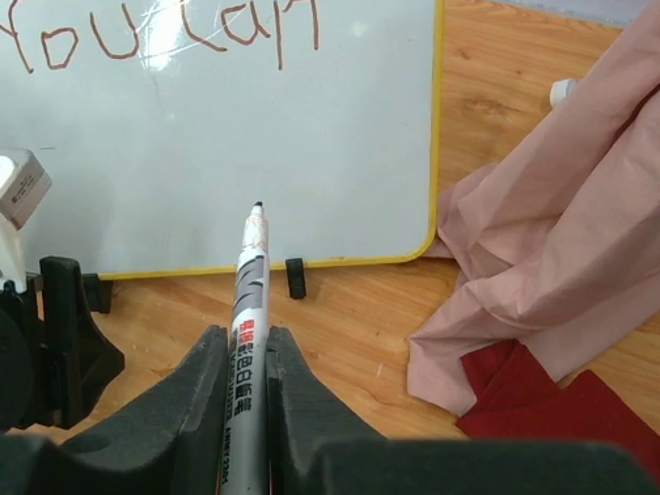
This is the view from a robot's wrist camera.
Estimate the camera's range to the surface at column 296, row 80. 37.8 cm
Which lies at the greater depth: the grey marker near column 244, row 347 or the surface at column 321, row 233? the surface at column 321, row 233
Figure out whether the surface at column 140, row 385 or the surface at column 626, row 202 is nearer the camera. the surface at column 626, row 202
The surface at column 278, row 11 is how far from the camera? 36.2 cm
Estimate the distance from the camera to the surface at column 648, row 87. 24.9 cm
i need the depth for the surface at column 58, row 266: 28.6 cm
